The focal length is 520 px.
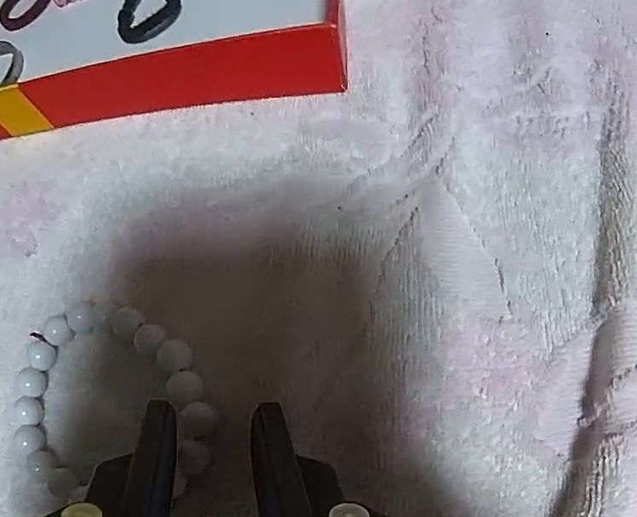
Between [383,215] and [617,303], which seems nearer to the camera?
[617,303]

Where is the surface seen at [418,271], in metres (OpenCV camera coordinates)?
(0.028, 0.004, 0.145)

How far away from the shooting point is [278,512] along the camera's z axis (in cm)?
8.1

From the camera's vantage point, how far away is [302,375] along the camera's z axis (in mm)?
135

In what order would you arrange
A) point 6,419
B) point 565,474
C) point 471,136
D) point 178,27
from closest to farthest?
point 565,474 → point 6,419 → point 471,136 → point 178,27

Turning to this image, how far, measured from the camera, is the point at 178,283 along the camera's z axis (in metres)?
0.15

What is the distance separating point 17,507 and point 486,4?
0.876 ft

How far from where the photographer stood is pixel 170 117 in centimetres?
19.1

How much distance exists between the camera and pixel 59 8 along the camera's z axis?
10.02 inches

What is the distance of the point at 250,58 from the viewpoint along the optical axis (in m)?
0.17

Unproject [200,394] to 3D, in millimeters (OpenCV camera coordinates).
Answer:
(-31, 36, 134)

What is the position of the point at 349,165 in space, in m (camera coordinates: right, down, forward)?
(0.011, -0.030, 0.167)

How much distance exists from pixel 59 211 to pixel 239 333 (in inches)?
3.54

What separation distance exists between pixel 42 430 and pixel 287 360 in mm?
78

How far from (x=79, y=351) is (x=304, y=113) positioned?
0.11 meters

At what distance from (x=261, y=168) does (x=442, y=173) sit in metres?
0.06

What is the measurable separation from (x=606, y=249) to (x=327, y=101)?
107mm

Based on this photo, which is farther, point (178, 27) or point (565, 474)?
point (178, 27)

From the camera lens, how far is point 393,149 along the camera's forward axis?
168 millimetres

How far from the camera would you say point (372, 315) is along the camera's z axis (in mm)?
141

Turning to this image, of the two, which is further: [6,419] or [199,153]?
[199,153]

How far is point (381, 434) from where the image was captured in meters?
0.12

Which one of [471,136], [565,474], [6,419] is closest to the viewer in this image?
[565,474]
